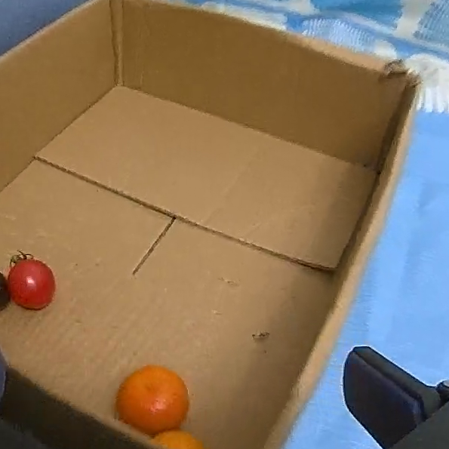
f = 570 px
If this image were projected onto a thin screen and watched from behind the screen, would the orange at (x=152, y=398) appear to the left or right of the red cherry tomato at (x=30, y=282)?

left

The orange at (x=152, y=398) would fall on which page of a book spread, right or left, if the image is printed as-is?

left

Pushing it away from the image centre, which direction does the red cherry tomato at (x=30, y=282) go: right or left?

left

